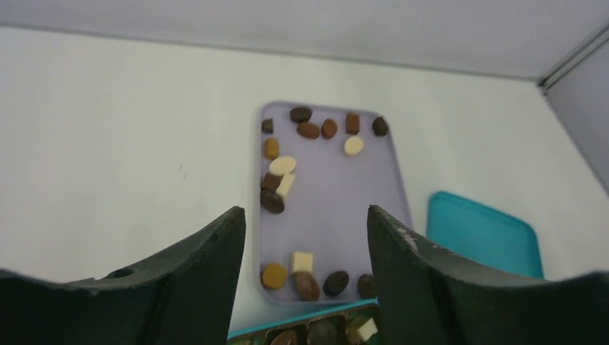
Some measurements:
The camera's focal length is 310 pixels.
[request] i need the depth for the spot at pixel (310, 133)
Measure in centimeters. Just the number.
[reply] 48.0
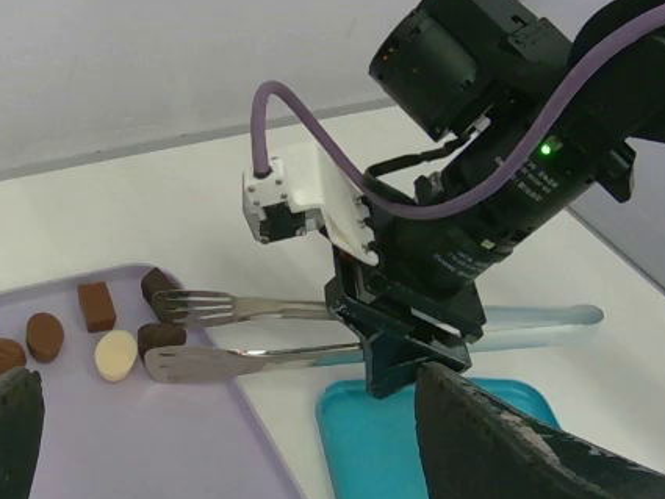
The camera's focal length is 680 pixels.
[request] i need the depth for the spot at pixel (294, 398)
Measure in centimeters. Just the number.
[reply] 47.3
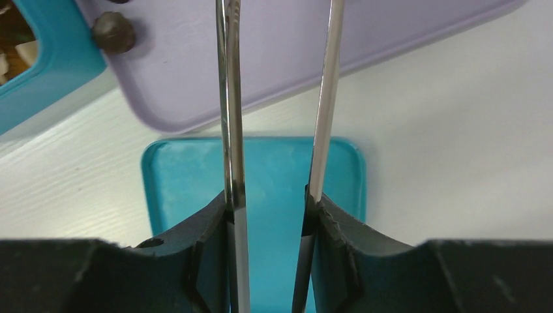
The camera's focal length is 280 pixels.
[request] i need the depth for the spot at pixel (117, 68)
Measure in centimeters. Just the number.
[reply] 22.1
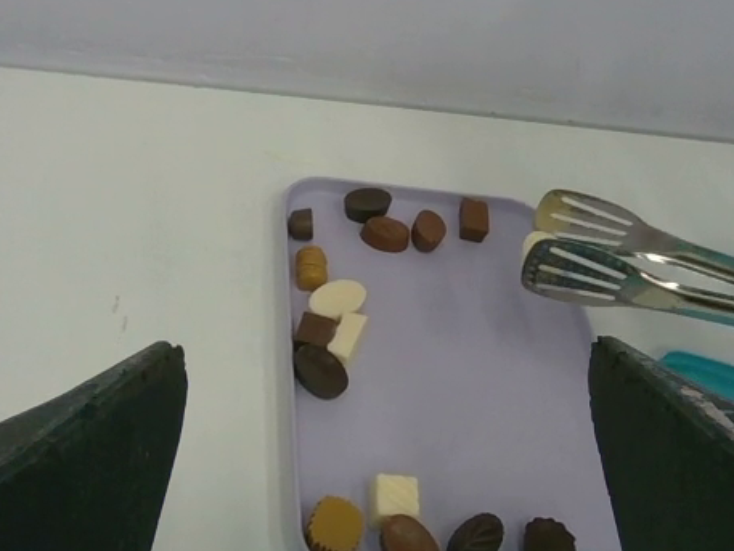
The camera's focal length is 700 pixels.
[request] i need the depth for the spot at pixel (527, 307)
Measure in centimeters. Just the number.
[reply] 50.7
